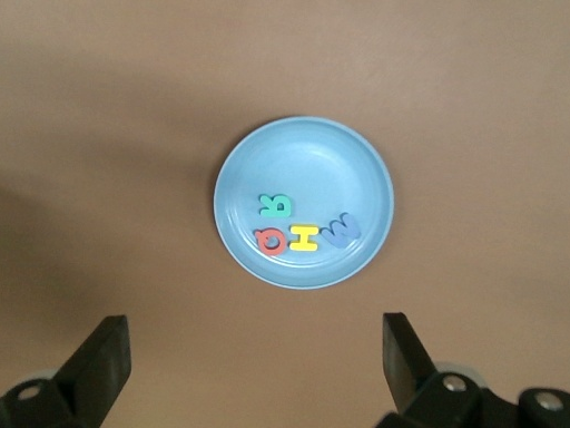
The width of the blue plate is 20 cm.
From the lens, the blue plate is about 49 cm away.
